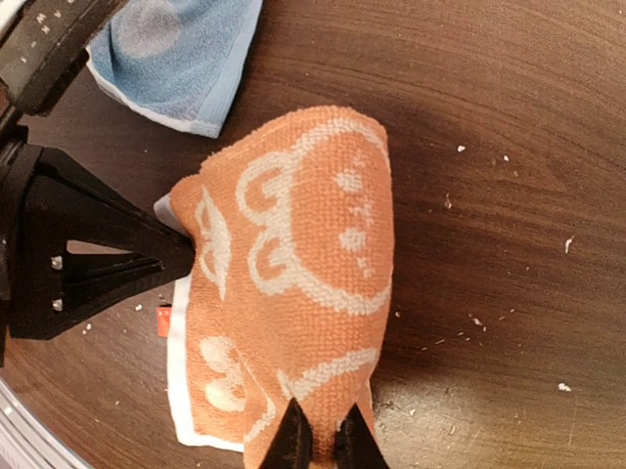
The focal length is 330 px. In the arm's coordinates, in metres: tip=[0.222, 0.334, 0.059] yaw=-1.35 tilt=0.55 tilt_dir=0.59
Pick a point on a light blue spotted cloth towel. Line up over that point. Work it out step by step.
Light blue spotted cloth towel: at (168, 58)
Spot straight below the gripper: (323, 410)
Error right in the image ≈ -0.098 m
Error up in the image ≈ 0.165 m
Image right, in the arm's axes = (cos(yaw), sin(yaw)) = (cos(-1.35), sin(-1.35)) = (0.219, -0.976)
Image up, in the arm's axes = (-sin(yaw), cos(yaw)) = (0.976, 0.219)
Move = error right * image right + error up * image up = -0.098 * (0.219, -0.976) + 0.165 * (0.976, 0.219) = (0.140, 0.132) m
New position = tip + move = (0.222, 0.334) + (0.140, 0.132) = (0.362, 0.466) m
Length of the move = sqrt(0.140^2 + 0.132^2) = 0.192 m
Lined up before the move (within 0.02 m)? 0.192 >= 0.02, so no
